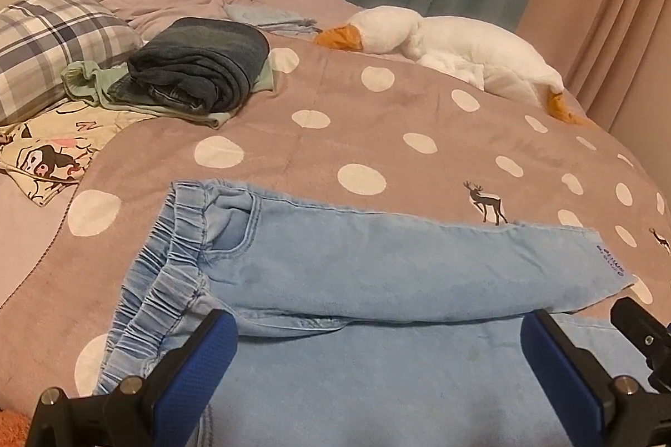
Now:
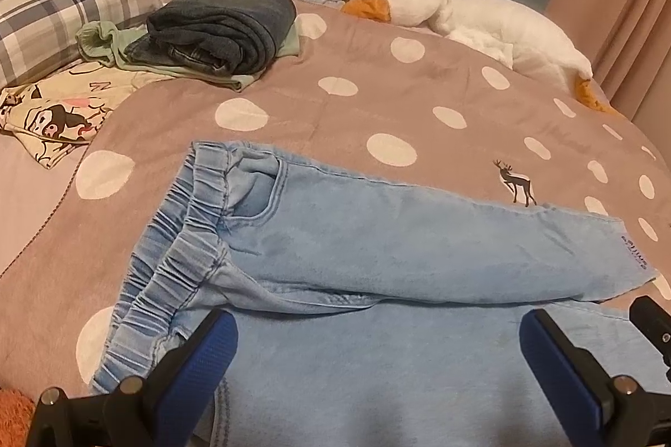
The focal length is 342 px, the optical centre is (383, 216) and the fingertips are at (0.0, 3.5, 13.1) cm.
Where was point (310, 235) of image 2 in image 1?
[283, 265]
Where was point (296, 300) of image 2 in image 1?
[271, 324]
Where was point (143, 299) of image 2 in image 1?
[133, 326]
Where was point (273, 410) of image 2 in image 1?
[254, 424]
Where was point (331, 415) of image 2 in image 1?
[308, 428]
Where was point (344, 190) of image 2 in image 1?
[315, 221]
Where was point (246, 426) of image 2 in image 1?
[228, 439]
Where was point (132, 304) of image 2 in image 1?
[124, 331]
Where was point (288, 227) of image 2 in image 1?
[263, 258]
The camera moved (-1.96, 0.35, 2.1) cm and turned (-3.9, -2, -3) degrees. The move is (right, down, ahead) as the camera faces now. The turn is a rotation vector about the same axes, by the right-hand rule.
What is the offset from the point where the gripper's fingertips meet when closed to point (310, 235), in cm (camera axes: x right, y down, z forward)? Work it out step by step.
In image 1: (283, 265)
Lens distortion: too large to triangulate
Depth ≈ 28.0 cm
Right of the camera = (x − centre x) × depth / focal length = (310 − 383) × 28.0 / 342 = -6.0 cm
Down from the camera = (y − centre y) × depth / focal length = (235 − 216) × 28.0 / 342 = 1.6 cm
From the fingertips = (right, down, depth) − fingertips = (-6.0, 1.6, 28.0) − (0.0, 3.5, 13.1) = (-6.0, -1.9, 14.9) cm
Would the fingertips close on that exact spot? no
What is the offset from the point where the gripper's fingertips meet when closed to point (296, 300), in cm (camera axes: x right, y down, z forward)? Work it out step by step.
In image 1: (271, 324)
Lens distortion: too large to triangulate
Depth ≈ 22.7 cm
Right of the camera ≈ -6.0 cm
Down from the camera ≈ 5.9 cm
From the fingertips = (right, down, depth) − fingertips = (-6.0, 5.9, 22.7) − (0.0, 3.5, 13.1) = (-6.0, 2.4, 9.6) cm
Would the fingertips close on that exact spot? no
